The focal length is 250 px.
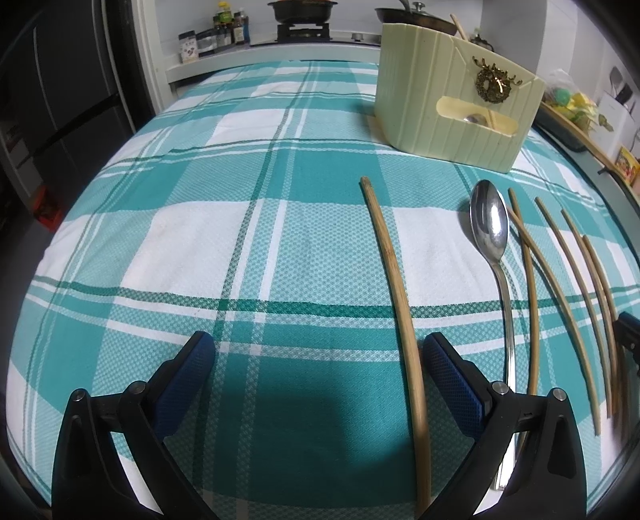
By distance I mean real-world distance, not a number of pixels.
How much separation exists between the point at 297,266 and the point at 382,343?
0.195 ft

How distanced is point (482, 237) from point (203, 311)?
6.74 inches

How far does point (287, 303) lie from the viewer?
0.120m

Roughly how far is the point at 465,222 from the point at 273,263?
0.442 feet

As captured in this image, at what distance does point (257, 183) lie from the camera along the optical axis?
0.174 meters

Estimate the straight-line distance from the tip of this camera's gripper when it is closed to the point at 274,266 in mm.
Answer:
41

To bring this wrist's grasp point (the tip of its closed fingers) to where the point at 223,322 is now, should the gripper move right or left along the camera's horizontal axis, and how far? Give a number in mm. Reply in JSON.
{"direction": "left", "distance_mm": 46}

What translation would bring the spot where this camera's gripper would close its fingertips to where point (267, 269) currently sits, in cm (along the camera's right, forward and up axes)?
(-2.7, 0.0, 3.2)

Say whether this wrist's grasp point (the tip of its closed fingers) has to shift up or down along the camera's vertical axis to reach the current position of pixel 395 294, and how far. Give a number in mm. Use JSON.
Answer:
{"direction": "up", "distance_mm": 20}

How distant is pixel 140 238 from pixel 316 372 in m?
0.151

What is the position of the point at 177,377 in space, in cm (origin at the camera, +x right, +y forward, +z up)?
(-5.0, 7.1, -4.0)

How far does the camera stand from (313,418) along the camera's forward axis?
0.089m

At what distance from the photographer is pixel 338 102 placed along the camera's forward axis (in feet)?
0.921

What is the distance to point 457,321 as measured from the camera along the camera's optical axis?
112mm

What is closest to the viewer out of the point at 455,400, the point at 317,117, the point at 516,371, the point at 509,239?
the point at 455,400

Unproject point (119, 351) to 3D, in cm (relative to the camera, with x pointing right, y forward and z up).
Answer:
(-11.1, 9.9, -4.8)

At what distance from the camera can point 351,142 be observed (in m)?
0.210

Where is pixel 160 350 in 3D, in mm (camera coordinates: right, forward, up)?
(-80, 102, -44)

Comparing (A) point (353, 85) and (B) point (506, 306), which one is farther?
(A) point (353, 85)

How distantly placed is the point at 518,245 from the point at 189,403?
0.227 m

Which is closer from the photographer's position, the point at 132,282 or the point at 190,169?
the point at 132,282

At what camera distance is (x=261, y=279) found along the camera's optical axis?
12.7 cm

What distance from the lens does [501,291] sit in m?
0.119

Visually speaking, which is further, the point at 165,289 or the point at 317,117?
the point at 317,117

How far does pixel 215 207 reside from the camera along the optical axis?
16.0cm

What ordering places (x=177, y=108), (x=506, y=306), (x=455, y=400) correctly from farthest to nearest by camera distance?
(x=177, y=108), (x=506, y=306), (x=455, y=400)

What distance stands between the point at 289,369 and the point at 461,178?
0.204m
